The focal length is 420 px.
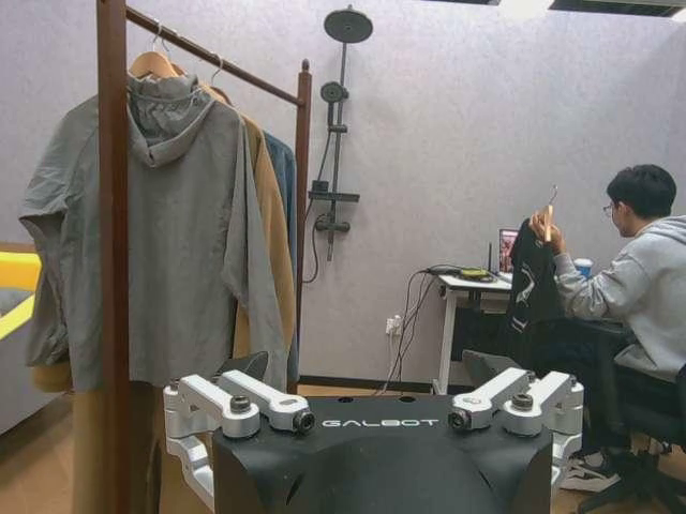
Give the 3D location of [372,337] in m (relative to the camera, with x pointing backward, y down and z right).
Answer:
(-2.461, 0.438, 0.161)

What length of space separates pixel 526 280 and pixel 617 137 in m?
1.40

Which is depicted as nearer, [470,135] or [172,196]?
[172,196]

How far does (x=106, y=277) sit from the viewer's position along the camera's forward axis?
769 mm

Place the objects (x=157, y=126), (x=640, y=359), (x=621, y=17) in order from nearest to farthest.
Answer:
(x=157, y=126), (x=640, y=359), (x=621, y=17)

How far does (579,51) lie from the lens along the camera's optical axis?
2.25 m

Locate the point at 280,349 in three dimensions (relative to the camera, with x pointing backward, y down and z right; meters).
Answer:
(-0.886, 0.183, -0.135)

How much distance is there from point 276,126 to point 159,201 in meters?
1.58

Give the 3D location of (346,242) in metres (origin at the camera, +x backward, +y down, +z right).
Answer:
(-2.394, -0.113, 0.011)

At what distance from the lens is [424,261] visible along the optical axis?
240.3 centimetres

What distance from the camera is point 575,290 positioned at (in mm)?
1464

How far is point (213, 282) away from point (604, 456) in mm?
1669

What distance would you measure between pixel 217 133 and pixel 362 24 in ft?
4.46

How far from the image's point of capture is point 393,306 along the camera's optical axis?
7.996 feet

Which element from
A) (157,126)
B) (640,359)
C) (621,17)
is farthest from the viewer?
(621,17)

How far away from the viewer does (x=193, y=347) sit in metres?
0.90

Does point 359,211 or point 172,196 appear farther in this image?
point 359,211

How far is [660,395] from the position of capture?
1.39 m

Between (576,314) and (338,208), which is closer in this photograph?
(576,314)

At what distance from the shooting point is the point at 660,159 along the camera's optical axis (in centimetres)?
229.7

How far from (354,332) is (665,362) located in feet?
4.89

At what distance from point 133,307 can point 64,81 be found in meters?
2.01

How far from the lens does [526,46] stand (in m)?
2.25
